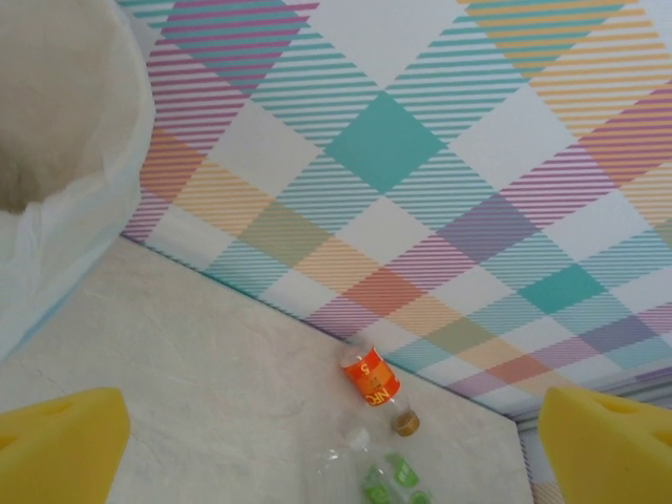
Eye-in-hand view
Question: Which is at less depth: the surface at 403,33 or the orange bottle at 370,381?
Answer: The surface at 403,33.

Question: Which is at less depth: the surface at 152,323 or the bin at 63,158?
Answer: The bin at 63,158.

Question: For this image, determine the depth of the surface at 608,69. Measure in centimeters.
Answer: About 34 centimeters.

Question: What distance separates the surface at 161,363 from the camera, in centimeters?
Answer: Depth: 46 centimeters.

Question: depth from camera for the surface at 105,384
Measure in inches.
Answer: Its depth is about 16 inches.

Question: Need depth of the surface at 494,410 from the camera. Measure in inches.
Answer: Close to 35 inches.

